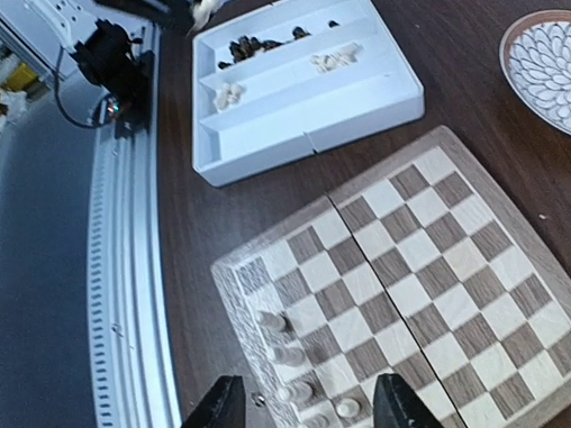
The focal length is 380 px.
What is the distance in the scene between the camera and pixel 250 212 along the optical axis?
430 mm

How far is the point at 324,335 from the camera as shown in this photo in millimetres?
323

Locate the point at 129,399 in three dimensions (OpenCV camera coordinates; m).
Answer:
(-0.180, 0.215, 0.383)

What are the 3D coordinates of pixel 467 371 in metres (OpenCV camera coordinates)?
(0.144, 0.129, 0.267)

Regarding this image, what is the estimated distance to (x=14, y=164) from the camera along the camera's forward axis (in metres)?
0.688

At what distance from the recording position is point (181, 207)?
468mm

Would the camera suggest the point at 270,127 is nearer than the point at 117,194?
Yes

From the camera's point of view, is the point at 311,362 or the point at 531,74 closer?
the point at 311,362

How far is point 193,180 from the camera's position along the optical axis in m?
0.479

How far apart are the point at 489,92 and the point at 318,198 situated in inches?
9.27

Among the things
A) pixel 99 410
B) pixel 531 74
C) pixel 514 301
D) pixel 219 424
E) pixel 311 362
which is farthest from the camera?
pixel 99 410

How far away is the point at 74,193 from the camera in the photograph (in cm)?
55.8

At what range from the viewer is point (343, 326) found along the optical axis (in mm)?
320

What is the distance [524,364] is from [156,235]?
42.3 centimetres

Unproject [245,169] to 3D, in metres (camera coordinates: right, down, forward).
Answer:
(-0.046, -0.051, 0.434)

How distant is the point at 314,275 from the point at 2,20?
2.710ft

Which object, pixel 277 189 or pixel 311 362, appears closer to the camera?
pixel 311 362

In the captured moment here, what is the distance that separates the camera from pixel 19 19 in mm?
606

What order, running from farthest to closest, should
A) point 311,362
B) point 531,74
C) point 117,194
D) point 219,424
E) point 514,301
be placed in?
point 117,194 → point 531,74 → point 311,362 → point 514,301 → point 219,424

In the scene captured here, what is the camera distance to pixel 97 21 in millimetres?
467

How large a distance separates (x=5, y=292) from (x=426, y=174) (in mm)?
676

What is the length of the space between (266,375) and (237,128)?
0.999ft

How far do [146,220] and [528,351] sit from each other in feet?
1.484
